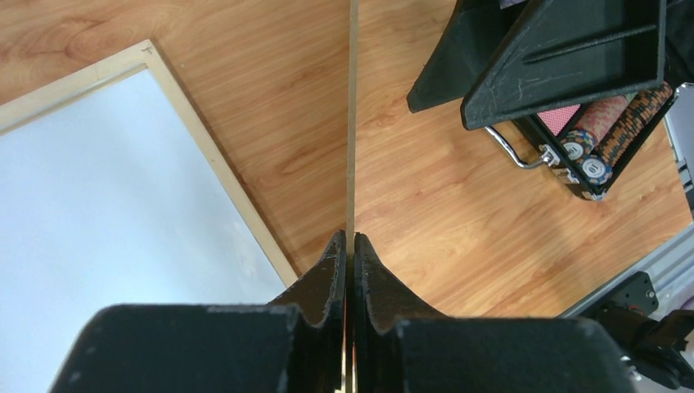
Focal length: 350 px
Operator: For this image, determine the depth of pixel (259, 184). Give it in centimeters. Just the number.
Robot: 39.0
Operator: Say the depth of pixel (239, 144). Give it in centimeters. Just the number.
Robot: 38.2
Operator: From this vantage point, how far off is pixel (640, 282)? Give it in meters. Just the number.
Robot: 0.534
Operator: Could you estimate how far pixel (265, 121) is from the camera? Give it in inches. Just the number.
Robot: 15.2
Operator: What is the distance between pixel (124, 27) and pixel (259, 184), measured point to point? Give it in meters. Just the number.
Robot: 0.201
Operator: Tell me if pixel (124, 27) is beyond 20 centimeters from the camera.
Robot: Yes
